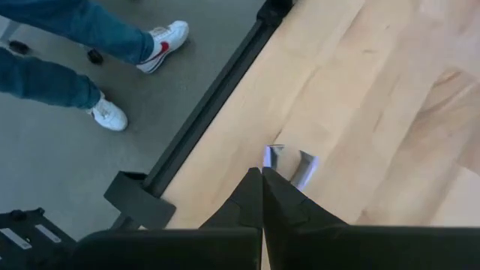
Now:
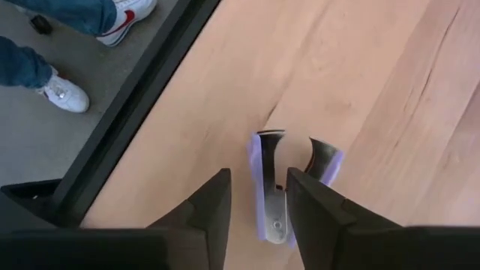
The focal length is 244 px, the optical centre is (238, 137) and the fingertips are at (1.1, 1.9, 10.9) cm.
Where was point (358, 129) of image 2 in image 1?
[333, 146]
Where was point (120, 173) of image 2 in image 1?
[184, 169]
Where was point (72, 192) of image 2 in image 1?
[156, 179]
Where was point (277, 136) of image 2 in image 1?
[280, 148]
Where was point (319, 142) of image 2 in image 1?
[305, 153]
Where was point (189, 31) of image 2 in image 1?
[232, 80]
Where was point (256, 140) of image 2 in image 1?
[268, 150]
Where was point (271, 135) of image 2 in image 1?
[276, 147]
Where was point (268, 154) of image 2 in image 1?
[274, 159]
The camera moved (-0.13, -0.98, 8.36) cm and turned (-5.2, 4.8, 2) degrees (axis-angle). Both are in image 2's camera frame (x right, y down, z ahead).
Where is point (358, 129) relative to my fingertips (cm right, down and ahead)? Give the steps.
In image 1: (333, 146)
Lens distortion: small
Corrected for the turn = (333, 146) rotated by (5.2, -4.8, -2) degrees = (310, 121)
Shift in x = 310 - 358 = -48 px
Pixels from centre = 310 - 238 = 72 px
Depth = (focal length * move right - pixels from centre * move ahead) / shift = (244 * (-0.13) - 72 * 8.36) / (-48) = (-31.72 - 601.92) / (-48) = -633.64 / (-48) = 13.2 cm
Right of the camera = (x - centre x) * depth / focal length = (358 - 238) * 13.2 / 244 = 6.5 cm
Down from the camera = (y - centre y) * depth / focal length = (129 - 137) * 13.2 / 244 = -0.4 cm
From the fingertips = (right, down, depth) - fingertips = (6.5, -0.4, 13.2) - (1.1, 1.9, 10.9) = (5.4, -2.3, 2.3) cm
If I closed now, would that point be between the fingertips? no
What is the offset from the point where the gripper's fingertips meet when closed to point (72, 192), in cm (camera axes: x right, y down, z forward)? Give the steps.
In image 1: (156, 179)
Lens distortion: small
Corrected for the turn = (156, 179) rotated by (5.2, -4.8, -2) degrees = (135, 161)
Shift in x = 135 - 72 = 63 px
Pixels from centre = 135 - 238 = -103 px
Depth = (focal length * move right - pixels from centre * move ahead) / shift = (244 * (-0.13) - (-103) * 8.36) / 63 = (-31.72 - (-861.08)) / 63 = 829.36 / 63 = 13.2 cm
Right of the camera = (x - centre x) * depth / focal length = (72 - 238) * 13.2 / 244 = -9.0 cm
Down from the camera = (y - centre y) * depth / focal length = (192 - 137) * 13.2 / 244 = 3.0 cm
From the fingertips = (right, down, depth) - fingertips = (-9.0, 3.0, 13.2) - (1.1, 1.9, 10.9) = (-10.1, 1.1, 2.3) cm
If I closed now, would that point be between the fingertips? no
